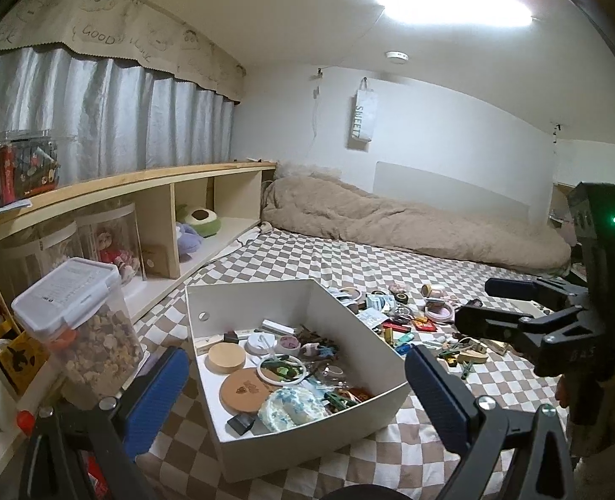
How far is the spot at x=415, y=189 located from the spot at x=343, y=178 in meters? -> I'd say 0.44 m.
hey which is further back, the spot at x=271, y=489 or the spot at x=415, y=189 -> I'd go with the spot at x=415, y=189.
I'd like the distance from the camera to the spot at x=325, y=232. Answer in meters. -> The depth is 1.21 m.
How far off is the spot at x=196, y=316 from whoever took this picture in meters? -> Approximately 0.44 m.
